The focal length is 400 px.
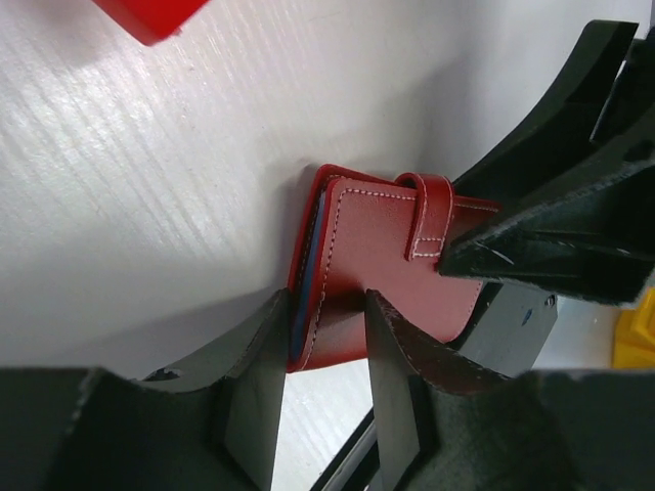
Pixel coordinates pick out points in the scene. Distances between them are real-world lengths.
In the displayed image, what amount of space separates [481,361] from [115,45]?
281mm

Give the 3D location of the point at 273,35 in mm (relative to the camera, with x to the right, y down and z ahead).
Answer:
(-18, -71, 129)

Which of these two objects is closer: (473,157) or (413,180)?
(413,180)

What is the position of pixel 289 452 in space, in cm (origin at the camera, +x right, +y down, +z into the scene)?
(-1.6, 8.4, 17.0)

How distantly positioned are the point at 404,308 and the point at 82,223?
4.85 inches

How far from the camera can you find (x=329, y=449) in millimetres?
189

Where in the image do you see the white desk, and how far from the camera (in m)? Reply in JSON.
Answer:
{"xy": [154, 184], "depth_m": 0.111}

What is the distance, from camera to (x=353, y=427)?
199 mm

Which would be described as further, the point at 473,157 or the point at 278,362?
the point at 473,157

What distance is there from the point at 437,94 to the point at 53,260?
0.178 metres

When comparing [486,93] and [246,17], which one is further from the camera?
[486,93]

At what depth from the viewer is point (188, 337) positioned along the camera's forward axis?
0.416ft

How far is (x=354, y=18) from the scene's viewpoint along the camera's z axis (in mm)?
152

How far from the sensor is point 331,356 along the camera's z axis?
15.5 cm

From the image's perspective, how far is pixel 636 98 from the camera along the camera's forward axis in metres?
0.165

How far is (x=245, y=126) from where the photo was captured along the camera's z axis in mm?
128

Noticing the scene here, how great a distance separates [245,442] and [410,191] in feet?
0.347

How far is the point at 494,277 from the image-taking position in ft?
0.553
